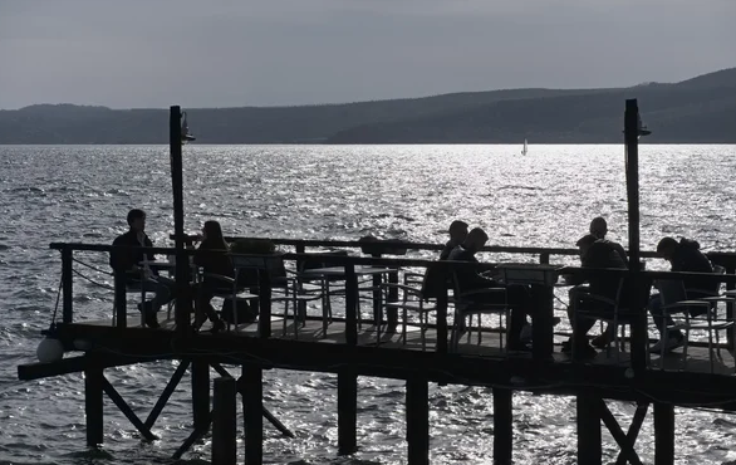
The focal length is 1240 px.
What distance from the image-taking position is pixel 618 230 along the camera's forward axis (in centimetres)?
7019

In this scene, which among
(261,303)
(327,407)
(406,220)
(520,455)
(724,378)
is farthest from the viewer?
(406,220)

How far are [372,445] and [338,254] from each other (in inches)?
194

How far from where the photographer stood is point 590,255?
13.0 m

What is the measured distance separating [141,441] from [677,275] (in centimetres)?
995

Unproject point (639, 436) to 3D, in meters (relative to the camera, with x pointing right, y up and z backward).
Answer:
(4.35, -3.26, -19.89)

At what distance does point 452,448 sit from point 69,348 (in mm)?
6216

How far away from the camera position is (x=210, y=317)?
15.4 meters

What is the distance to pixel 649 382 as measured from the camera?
1240 centimetres

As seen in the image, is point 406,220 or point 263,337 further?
point 406,220

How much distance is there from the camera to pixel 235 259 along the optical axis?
1467cm

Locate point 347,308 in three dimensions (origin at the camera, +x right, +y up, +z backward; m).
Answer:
(-0.23, -0.84, -13.83)

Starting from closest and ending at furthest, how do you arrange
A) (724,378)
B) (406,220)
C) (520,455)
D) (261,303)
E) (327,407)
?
(724,378), (261,303), (520,455), (327,407), (406,220)

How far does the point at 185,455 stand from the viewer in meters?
17.9

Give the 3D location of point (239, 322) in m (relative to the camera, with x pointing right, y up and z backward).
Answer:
(-1.67, -1.16, -16.11)

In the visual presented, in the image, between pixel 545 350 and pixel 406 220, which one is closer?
pixel 545 350

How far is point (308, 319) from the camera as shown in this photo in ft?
54.9

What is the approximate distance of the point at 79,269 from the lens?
49.6 m

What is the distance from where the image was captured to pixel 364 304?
37216 mm

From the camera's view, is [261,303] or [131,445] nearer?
[261,303]

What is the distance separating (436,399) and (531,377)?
1047 cm

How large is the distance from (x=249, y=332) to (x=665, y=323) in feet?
16.9

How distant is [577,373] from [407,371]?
6.67 feet
